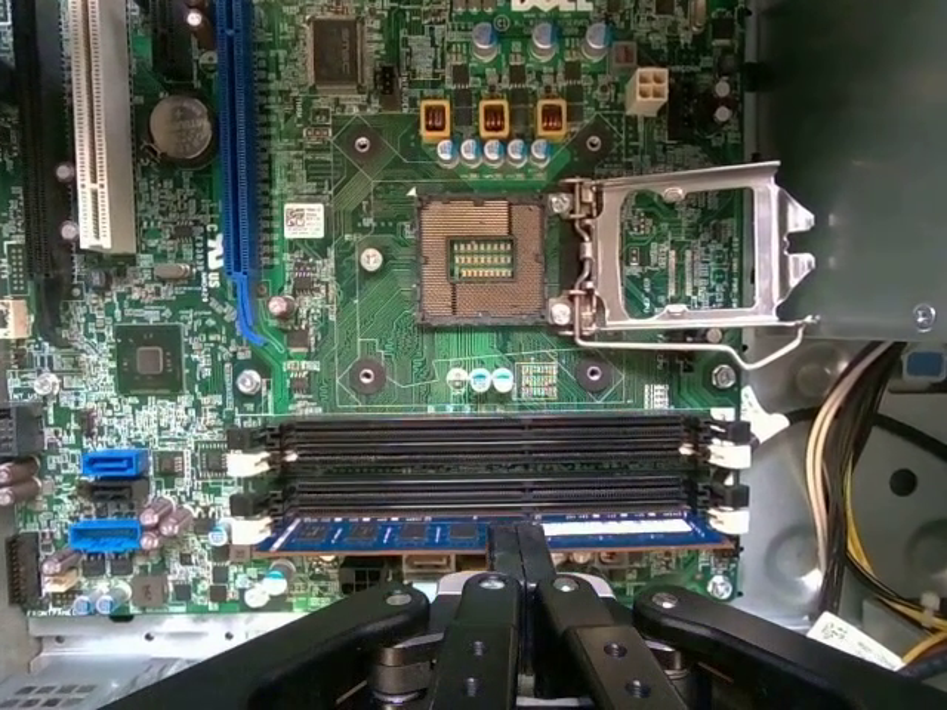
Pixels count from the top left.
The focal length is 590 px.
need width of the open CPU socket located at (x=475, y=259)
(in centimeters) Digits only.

4

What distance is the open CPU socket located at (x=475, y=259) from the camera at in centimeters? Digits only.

19

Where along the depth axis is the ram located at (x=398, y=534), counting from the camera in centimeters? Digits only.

18

